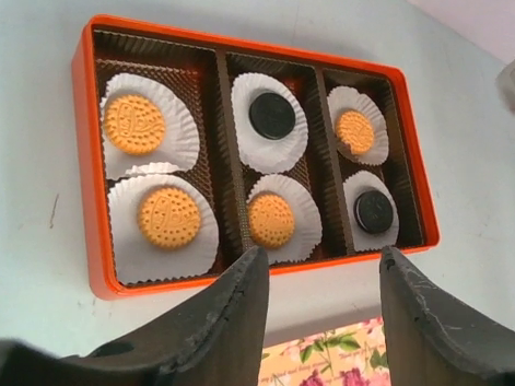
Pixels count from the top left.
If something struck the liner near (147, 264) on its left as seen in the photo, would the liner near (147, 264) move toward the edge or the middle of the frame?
The middle.
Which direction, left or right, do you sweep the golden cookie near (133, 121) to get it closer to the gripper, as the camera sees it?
Right.
